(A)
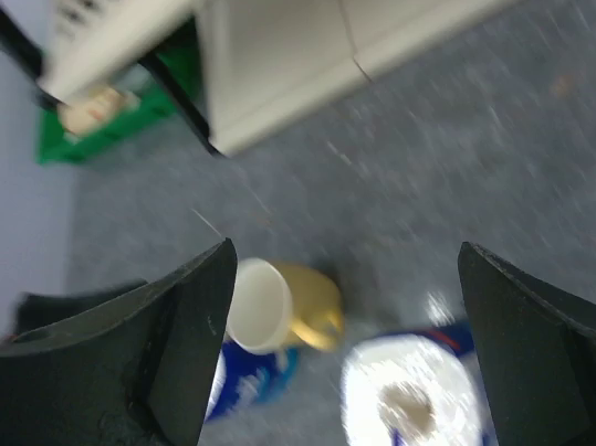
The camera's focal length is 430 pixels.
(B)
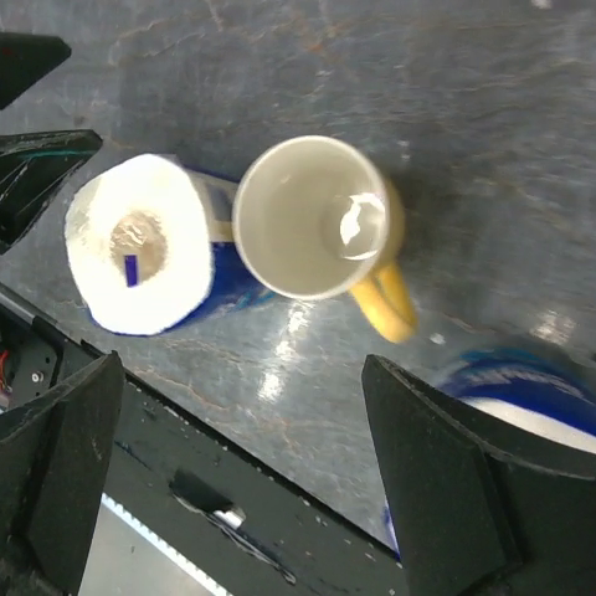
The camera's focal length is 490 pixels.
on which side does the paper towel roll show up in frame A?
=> right
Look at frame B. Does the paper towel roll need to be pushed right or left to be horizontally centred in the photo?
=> right
